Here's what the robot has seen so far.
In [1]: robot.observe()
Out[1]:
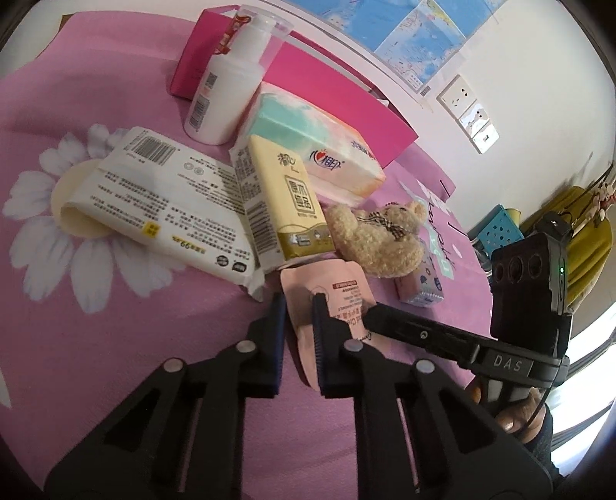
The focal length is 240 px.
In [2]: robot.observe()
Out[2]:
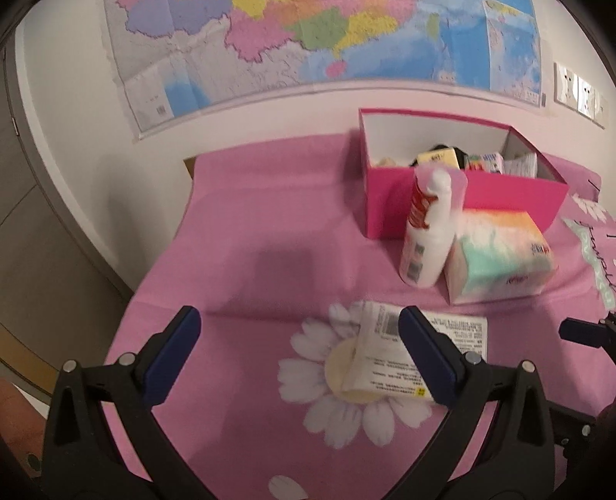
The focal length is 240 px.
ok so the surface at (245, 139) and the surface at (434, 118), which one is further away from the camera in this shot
surface at (245, 139)
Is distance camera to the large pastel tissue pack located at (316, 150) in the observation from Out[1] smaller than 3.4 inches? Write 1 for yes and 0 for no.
0
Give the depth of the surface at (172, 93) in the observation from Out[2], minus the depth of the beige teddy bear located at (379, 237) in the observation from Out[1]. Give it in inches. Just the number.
8.3
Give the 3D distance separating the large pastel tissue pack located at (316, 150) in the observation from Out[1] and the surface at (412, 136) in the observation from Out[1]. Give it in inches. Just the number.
6.8
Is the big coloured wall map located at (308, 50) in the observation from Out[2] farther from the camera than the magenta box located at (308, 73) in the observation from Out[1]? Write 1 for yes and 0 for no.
1
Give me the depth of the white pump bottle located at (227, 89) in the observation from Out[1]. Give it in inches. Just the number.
5.4
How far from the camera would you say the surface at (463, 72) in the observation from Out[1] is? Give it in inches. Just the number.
12.3
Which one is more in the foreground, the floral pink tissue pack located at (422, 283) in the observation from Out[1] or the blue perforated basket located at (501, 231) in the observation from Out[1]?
floral pink tissue pack
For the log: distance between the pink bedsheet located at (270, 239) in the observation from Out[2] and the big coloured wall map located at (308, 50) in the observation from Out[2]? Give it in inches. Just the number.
12.0
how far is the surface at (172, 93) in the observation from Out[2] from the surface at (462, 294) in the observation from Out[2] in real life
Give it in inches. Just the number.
22.7
